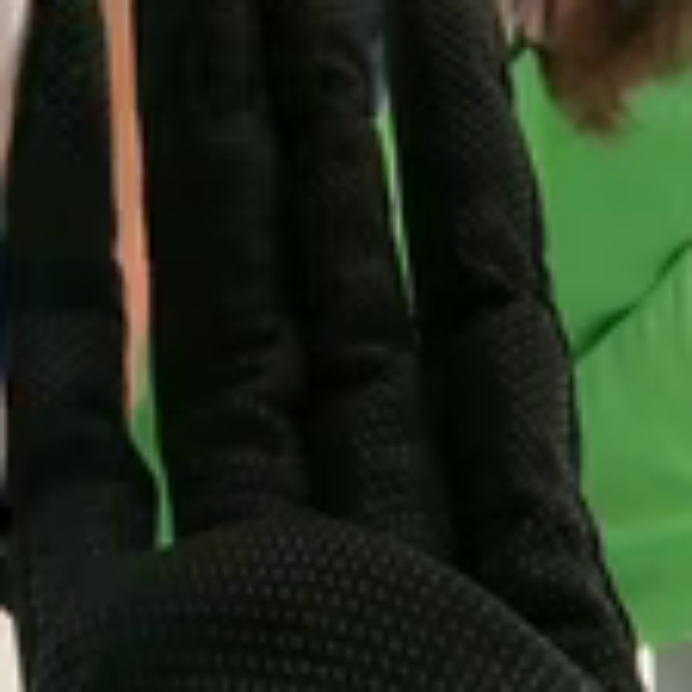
Need depth of point column 664, row 447 from the camera. Reply in plain English.
=> Estimated at 1.5 m.
What's the camera depth reading for point column 670, row 478? Reply in plain English.
=> The depth is 1.5 m.
Please tell me the depth of point column 577, row 244 as seen from the camera. Reply in plain English.
=> About 1.5 m.
